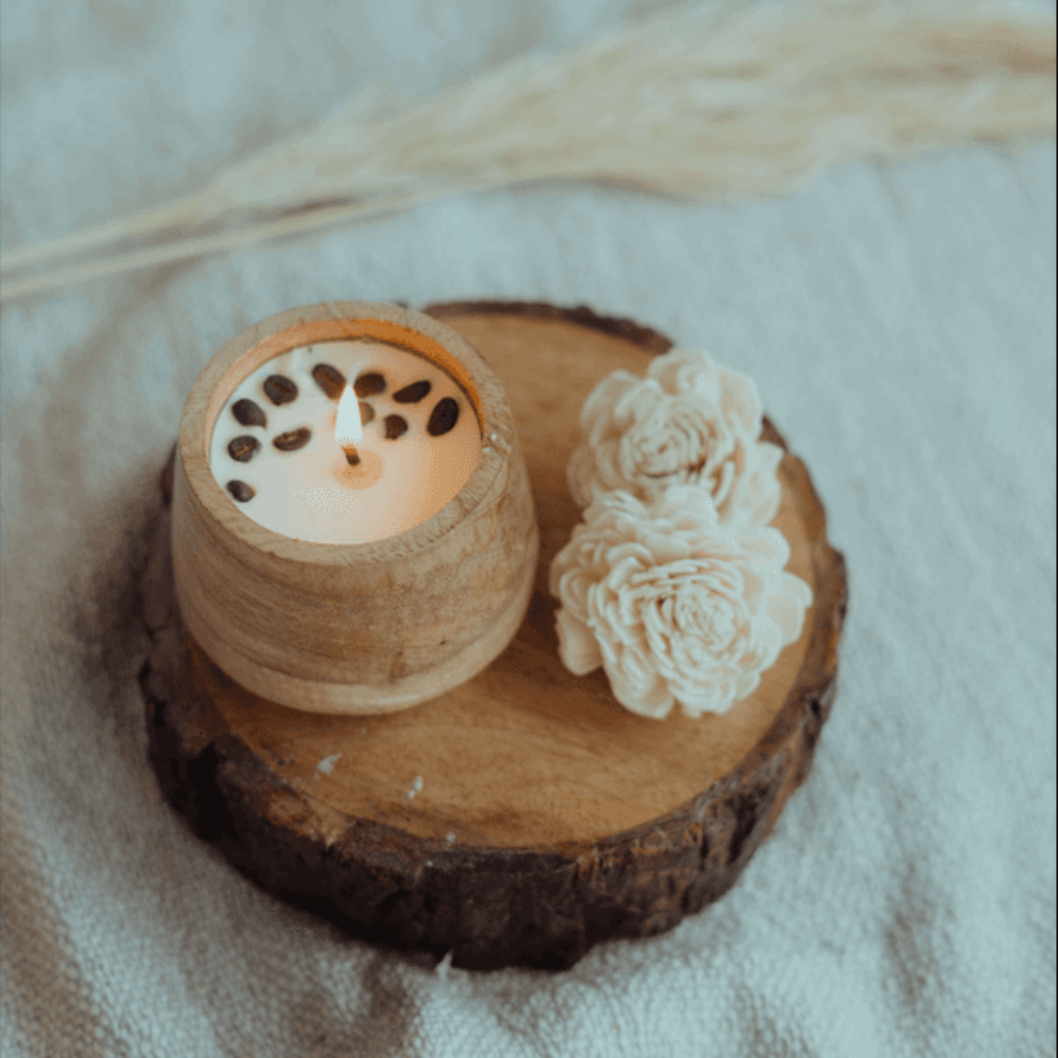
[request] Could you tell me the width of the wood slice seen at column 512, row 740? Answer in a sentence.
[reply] I'd estimate 18.5 centimetres.
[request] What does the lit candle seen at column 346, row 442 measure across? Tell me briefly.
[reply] Around 6.9 centimetres, I'd say.
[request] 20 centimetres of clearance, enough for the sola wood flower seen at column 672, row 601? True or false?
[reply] True.
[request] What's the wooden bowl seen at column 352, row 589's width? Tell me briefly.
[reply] Roughly 9.1 centimetres.
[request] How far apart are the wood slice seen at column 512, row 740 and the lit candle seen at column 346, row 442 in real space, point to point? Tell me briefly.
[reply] Straight line: 9.6 centimetres.
